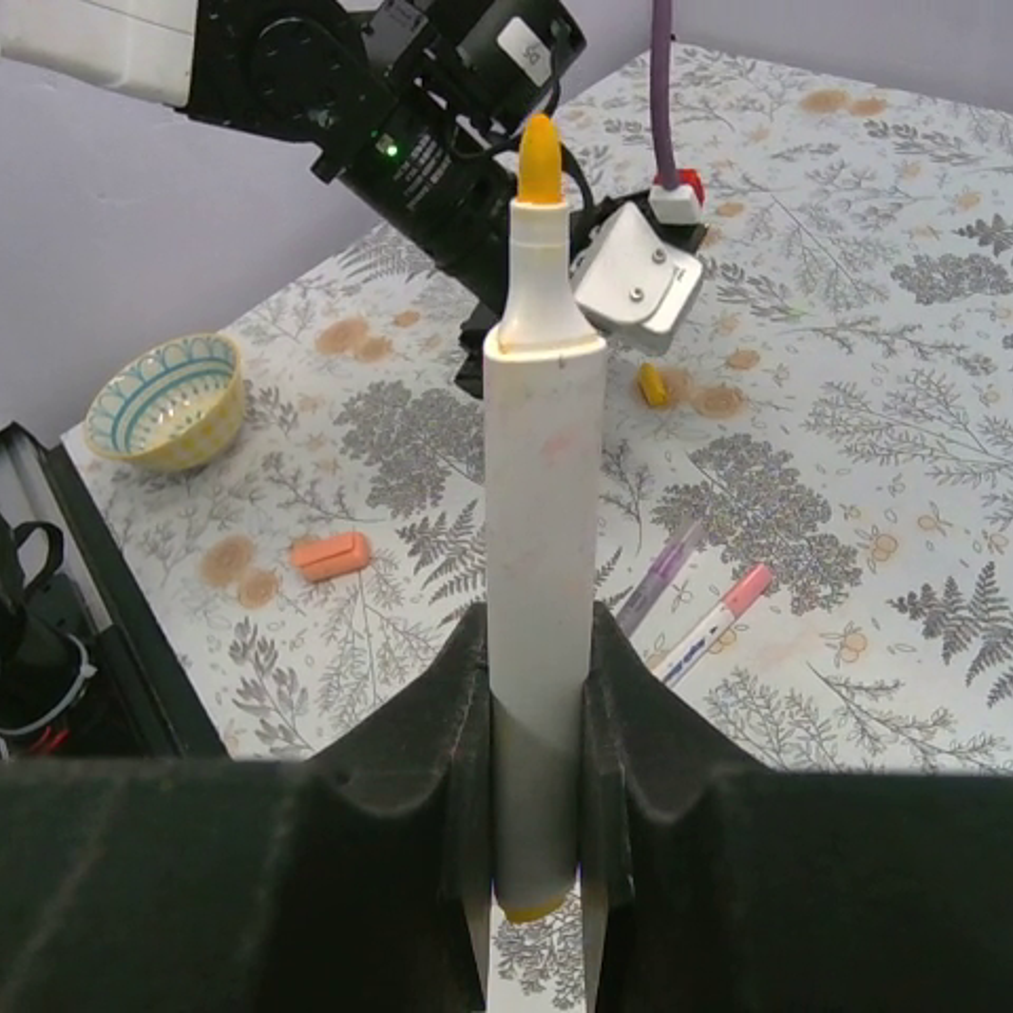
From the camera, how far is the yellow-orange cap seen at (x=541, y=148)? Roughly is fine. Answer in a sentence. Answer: From the viewpoint of this photo, the yellow-orange cap seen at (x=541, y=148) is 0.08 m away.
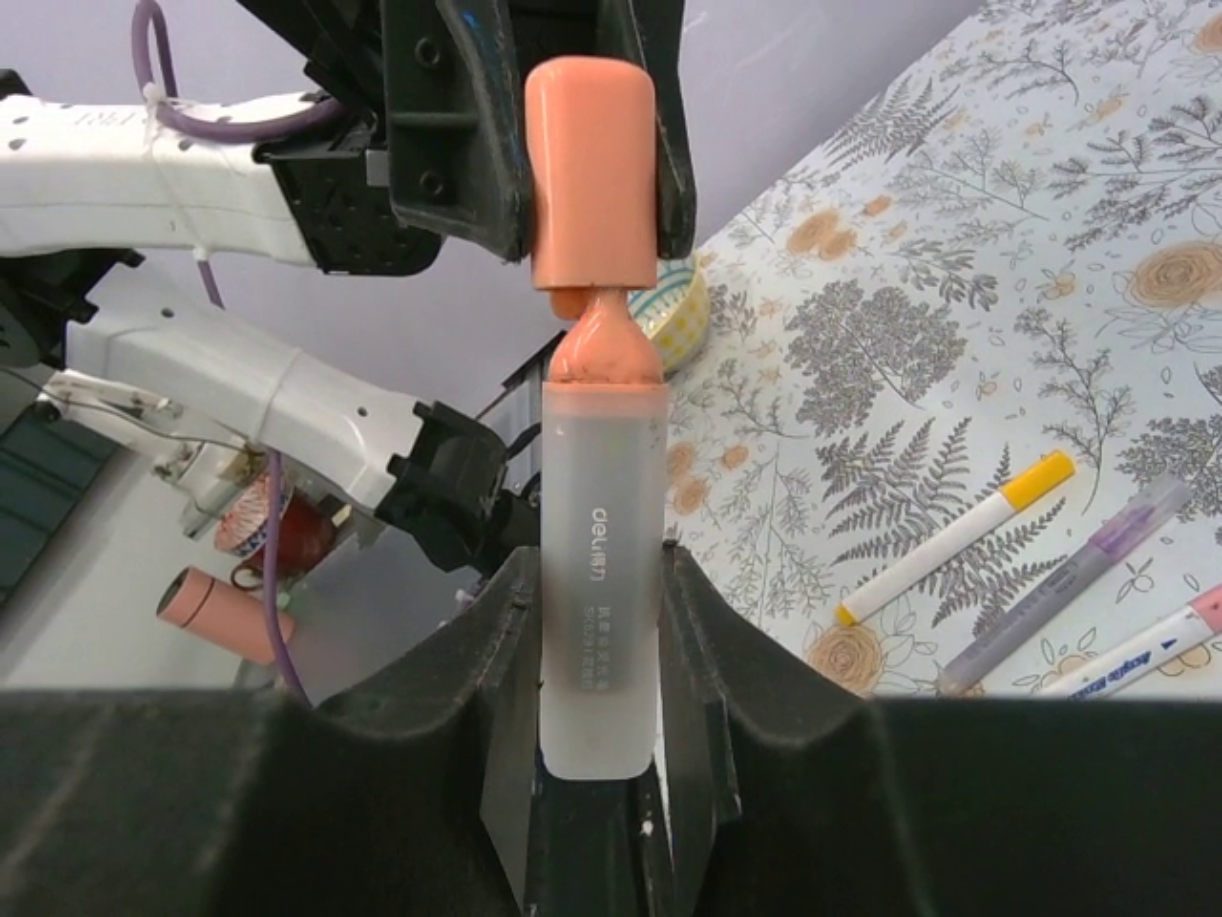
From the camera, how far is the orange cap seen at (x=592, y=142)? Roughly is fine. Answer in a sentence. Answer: From the viewpoint of this photo, the orange cap seen at (x=592, y=142) is 0.13 m away.
